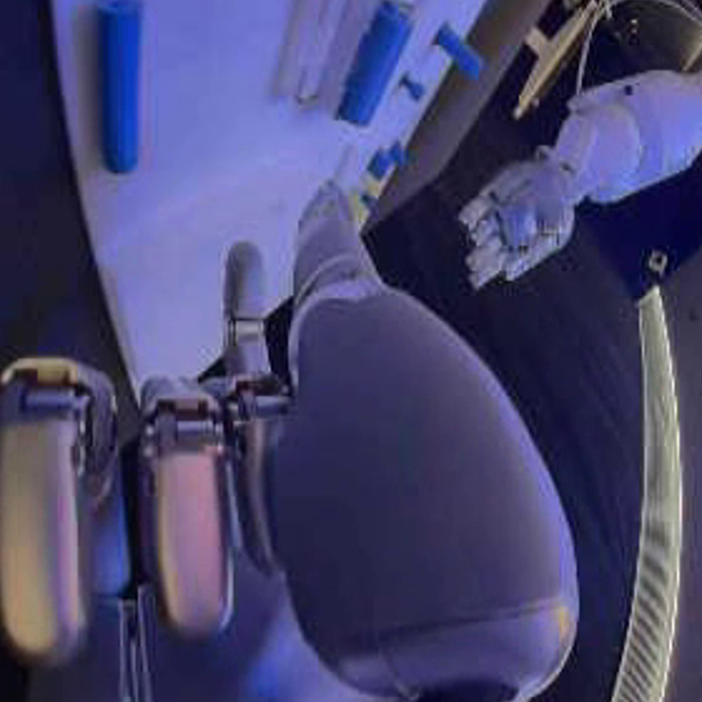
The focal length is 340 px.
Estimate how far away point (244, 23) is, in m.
0.121
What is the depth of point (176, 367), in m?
0.305
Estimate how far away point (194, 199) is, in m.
0.178
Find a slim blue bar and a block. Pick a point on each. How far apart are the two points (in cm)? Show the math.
Slim blue bar: at (119, 78), depth ≈ 8.6 cm
Block: at (377, 61), depth ≈ 16.4 cm
Gap in the image plane ≈ 11.5 cm
Depth gap = 16.4 - 8.6 = 7.8 cm
Total distance = √(gap in the image plane² + depth gap²) = √(11.5² + 7.8²) = 13.9 cm
